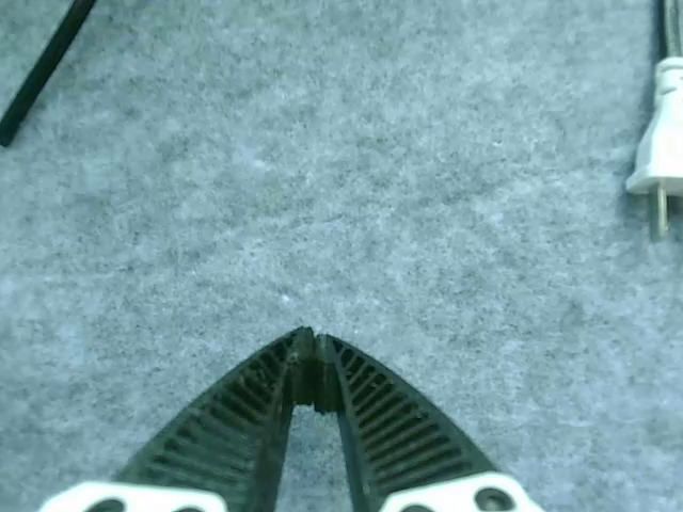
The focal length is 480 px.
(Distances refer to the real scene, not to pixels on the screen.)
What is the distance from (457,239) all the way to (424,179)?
2.0 centimetres

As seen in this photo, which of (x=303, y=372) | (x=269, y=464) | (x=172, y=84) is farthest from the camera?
(x=172, y=84)

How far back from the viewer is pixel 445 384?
0.131 m

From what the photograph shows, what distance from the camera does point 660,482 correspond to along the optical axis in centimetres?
12.3

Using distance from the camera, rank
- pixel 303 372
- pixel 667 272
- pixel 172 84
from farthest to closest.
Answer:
1. pixel 172 84
2. pixel 667 272
3. pixel 303 372

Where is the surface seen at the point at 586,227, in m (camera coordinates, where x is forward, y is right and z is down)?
(0.135, 0.065, -0.008)

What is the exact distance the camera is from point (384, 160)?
143 millimetres

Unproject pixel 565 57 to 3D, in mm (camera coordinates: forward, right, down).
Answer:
(145, 63, -60)

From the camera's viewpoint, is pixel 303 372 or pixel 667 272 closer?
pixel 303 372

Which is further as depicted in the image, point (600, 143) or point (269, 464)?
point (600, 143)

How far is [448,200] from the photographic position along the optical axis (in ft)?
0.458

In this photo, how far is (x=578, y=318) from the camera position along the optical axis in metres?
0.131

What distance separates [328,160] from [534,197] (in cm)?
6.1

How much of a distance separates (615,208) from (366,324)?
7.7 centimetres

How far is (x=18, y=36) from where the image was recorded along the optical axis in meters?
0.161

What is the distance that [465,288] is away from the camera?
0.135 m

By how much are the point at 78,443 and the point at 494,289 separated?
4.87 inches

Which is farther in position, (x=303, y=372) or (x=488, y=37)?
(x=488, y=37)

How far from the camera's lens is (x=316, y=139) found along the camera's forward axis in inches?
5.74

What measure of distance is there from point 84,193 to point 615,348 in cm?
16.0

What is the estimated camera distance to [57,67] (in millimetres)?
157

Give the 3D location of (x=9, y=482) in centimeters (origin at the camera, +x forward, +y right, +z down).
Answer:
(13.4, -9.7, 6.4)
